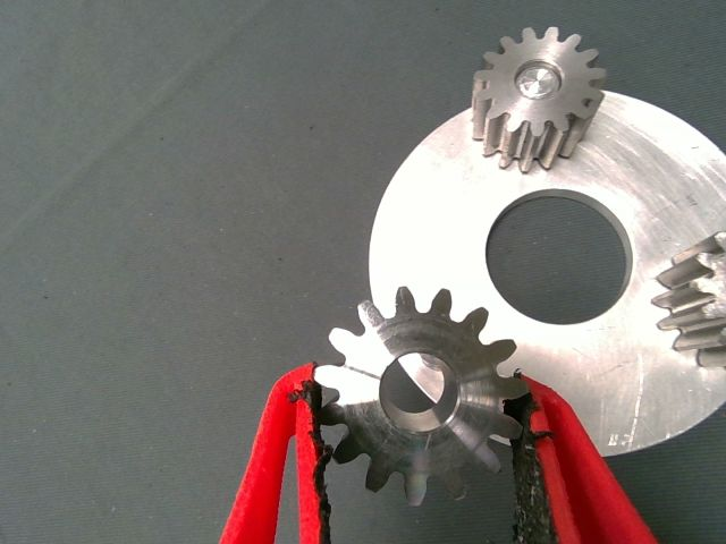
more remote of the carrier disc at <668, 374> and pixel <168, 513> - pixel <168, 513>
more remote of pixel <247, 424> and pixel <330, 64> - pixel <330, 64>
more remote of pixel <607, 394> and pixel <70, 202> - pixel <70, 202>
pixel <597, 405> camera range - 14.3 cm
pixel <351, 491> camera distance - 15.5 cm
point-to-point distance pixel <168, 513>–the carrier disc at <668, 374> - 18.3 cm
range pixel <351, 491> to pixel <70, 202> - 17.8 cm
